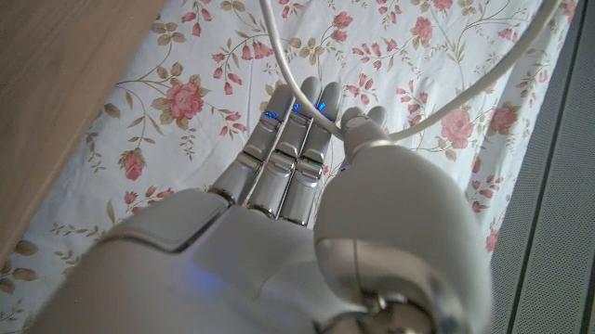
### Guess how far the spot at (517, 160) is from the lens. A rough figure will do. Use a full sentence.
The distance between the lens and the spot at (517, 160) is 52 centimetres.

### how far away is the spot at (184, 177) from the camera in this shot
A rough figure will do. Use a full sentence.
The camera is separated from the spot at (184, 177) by 35 centimetres.

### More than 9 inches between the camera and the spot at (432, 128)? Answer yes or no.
yes

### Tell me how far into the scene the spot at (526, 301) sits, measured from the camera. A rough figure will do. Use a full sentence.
The z-distance from the camera to the spot at (526, 301) is 92 centimetres.

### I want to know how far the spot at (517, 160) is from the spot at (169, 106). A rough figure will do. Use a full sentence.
The direct distance between the spot at (517, 160) and the spot at (169, 106) works out to 78 centimetres.

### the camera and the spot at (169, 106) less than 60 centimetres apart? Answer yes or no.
yes

